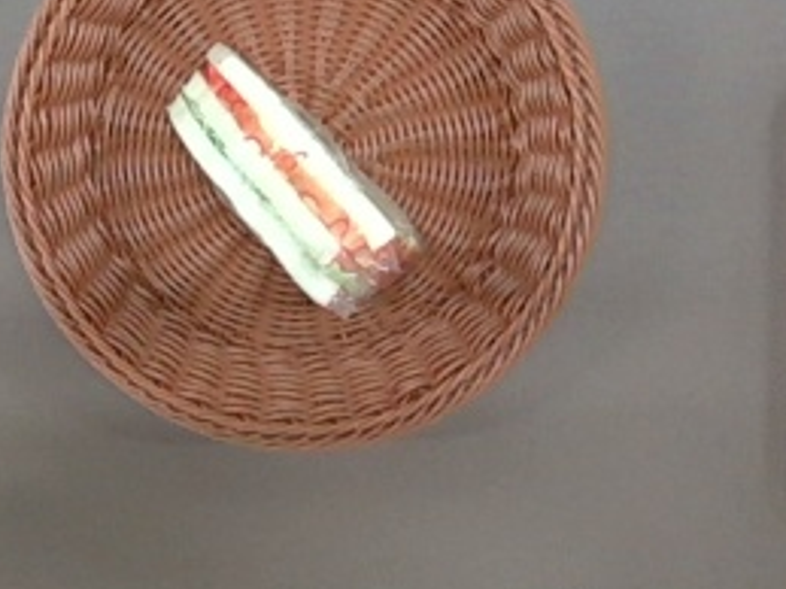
Question: Which side edge of the image is the basket located at (107, 256) not close to, right or left?
Answer: right

Question: Along a one-metre shelf, which could you line up fewer of, end to end: the basket located at (107, 256) or the sandwich located at (295, 174)?
Answer: the basket

